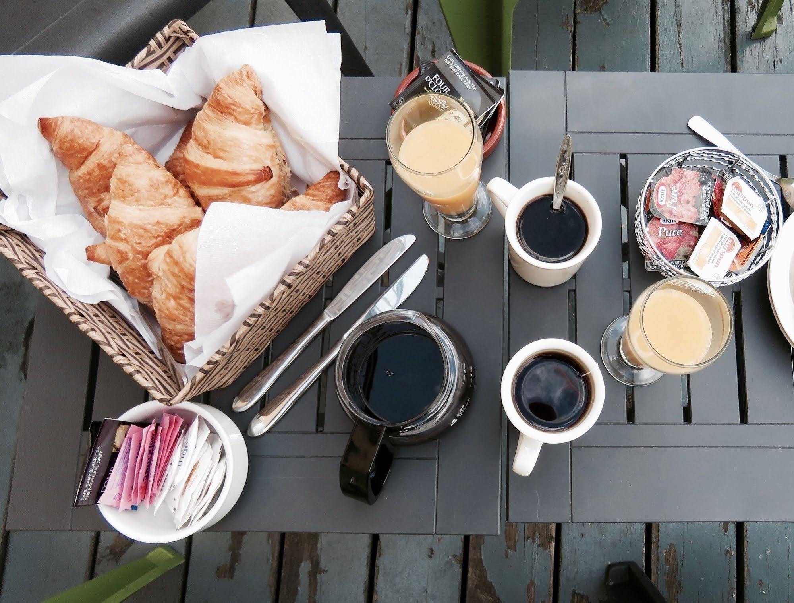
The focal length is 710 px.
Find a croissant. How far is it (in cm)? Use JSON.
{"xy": [141, 218], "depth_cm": 63.8}
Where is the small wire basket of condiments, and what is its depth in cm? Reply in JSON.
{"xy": [708, 217], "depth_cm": 65.4}
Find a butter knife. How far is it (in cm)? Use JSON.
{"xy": [324, 318], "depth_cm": 69.1}
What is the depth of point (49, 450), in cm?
70.5
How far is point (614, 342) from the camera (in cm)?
67.5
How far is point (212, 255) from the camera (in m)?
0.572
